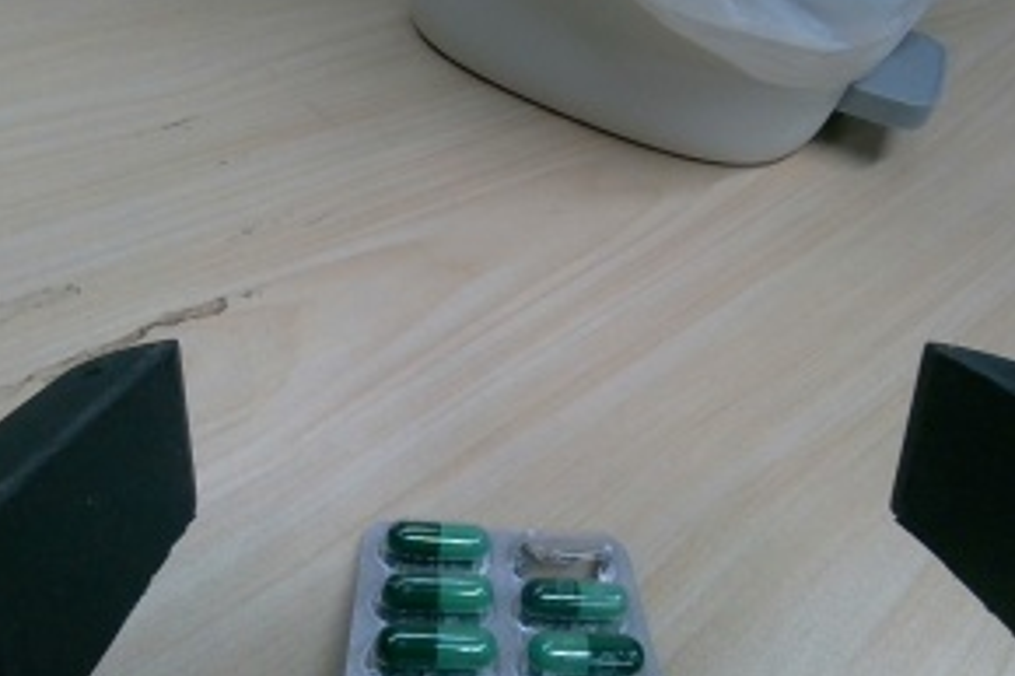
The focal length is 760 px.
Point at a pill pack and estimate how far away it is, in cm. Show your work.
Location: (498, 639)
Endpoints: (351, 630), (645, 630)
Size in the image = 645 − 351 = 294 px
Real size ≈ 5.7 cm
Distance = focal length × real size ÷ size in the image = 760 × 5.7 ÷ 294 = 14.7 cm
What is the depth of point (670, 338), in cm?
21.9
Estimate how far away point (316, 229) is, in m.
0.225
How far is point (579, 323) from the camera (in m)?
0.217
